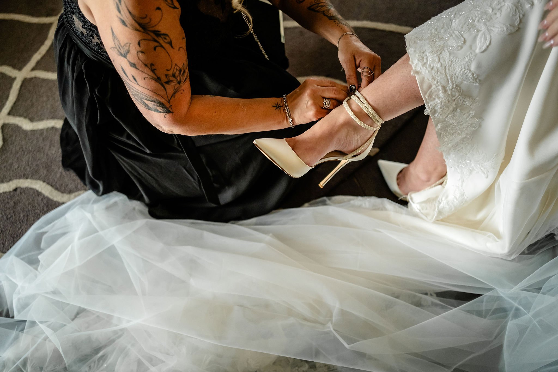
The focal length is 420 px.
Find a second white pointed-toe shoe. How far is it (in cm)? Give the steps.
Pixel: (392, 175)
Endpoints: (387, 160), (402, 199)
Apparent size = √((402 − 387)² + (199 − 160)²) = 42 px
Real size ≈ 9.8 cm
Depth = focal length × real size ÷ apparent size = 420 × 9.8 ÷ 42 = 98.0 cm
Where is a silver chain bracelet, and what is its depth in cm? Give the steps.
Pixel: (287, 111)
Endpoints: (283, 94), (292, 127)
Apparent size = √((292 − 283)² + (127 − 94)²) = 34 px
Real size ≈ 5.8 cm
Depth = focal length × real size ÷ apparent size = 420 × 5.8 ÷ 34 = 71.6 cm
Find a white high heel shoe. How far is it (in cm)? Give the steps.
Pixel: (300, 167)
Endpoints: (274, 163), (383, 121)
Apparent size = √((383 − 274)² + (163 − 121)²) = 117 px
Real size ≈ 19.9 cm
Depth = focal length × real size ÷ apparent size = 420 × 19.9 ÷ 117 = 71.4 cm
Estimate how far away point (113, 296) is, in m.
0.692
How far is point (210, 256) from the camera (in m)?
0.734
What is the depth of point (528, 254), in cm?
71.3
